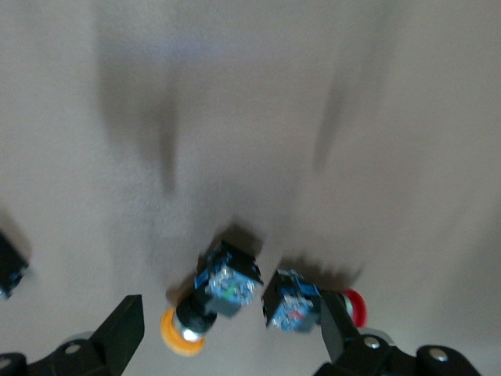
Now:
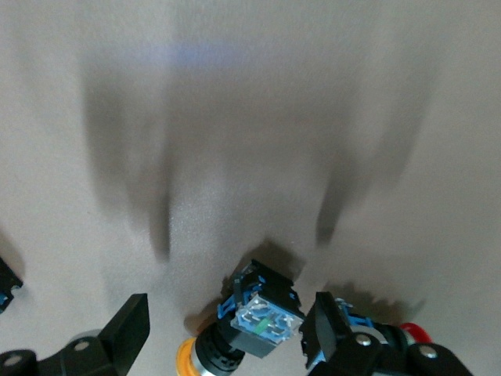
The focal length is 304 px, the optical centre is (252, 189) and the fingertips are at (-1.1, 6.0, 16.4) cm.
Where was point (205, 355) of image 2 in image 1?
[185, 317]
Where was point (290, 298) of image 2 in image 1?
[252, 269]
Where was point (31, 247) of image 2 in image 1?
[38, 230]
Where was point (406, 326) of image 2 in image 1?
[347, 292]
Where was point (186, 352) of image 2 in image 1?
[168, 319]
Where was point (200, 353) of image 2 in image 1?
[180, 316]
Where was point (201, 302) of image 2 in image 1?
[180, 277]
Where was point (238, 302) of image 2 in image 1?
[211, 274]
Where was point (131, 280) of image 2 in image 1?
[122, 260]
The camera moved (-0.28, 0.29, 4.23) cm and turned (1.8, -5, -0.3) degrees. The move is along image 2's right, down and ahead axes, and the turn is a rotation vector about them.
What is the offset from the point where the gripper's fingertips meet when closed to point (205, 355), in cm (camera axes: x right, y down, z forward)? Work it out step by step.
In image 1: (185, 317)
Lens distortion: small
Without the rotation = (185, 317) rotated by (-1.8, 5, 0.3) degrees = (211, 326)
Parallax in y = 326 − 355 = -29 px
Pixels from centre = 326 − 189 = 137 px
Depth = (focal length × move down − pixels from centre × move ahead) ÷ parallax = (304 × 0.29 − 137 × 4.23) ÷ (-29) = (88.16 − 579.51) ÷ (-29) = -491.35 ÷ (-29) = 16.9 cm
Right of the camera = (x − centre x) × depth ÷ focal length = (205 − 252) × 16.9 ÷ 304 = -2.6 cm
Down from the camera = (y − centre y) × depth ÷ focal length = (355 − 189) × 16.9 ÷ 304 = 9.2 cm
From the fingertips = (right, down, depth) − fingertips = (-2.6, 9.2, 16.9) − (-1.1, 6.0, 16.4) = (-1.5, 3.2, 0.5) cm
Would closing now pinch that exact spot? no
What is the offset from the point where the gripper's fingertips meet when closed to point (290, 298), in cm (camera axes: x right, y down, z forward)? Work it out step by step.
In image 1: (252, 269)
Lens distortion: small
Without the rotation = (252, 269) rotated by (-1.8, 5, 0.3) degrees = (278, 280)
Parallax in y = 280 − 298 = -18 px
Pixels from centre = 280 − 189 = 91 px
Depth = (focal length × move down − pixels from centre × move ahead) ÷ parallax = (304 × 0.29 − 91 × 4.23) ÷ (-18) = (88.16 − 384.93) ÷ (-18) = -296.77 ÷ (-18) = 16.5 cm
Right of the camera = (x − centre x) × depth ÷ focal length = (290 − 252) × 16.5 ÷ 304 = 2.1 cm
Down from the camera = (y − centre y) × depth ÷ focal length = (298 − 189) × 16.5 ÷ 304 = 5.9 cm
From the fingertips = (right, down, depth) − fingertips = (2.1, 5.9, 16.5) − (-1.1, 6.0, 16.4) = (3.2, -0.1, 0.1) cm
Would closing now pinch that exact spot? maybe
